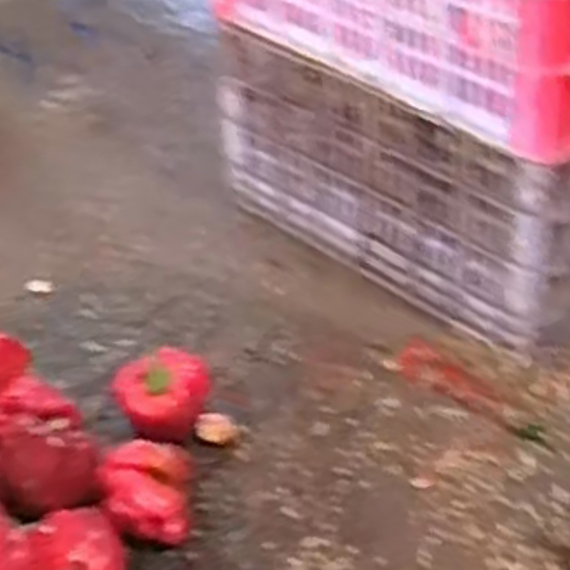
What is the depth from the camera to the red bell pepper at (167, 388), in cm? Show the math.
Edges: (110, 387), (211, 387)
True size across the view ≈ 10.3 cm
Size in the image = 211 - 110 = 101 px
Focal length ≈ 1050 px
Distance = focal length × true size / size in the image = 1050 × 10.3 / 101 = 107.1 cm
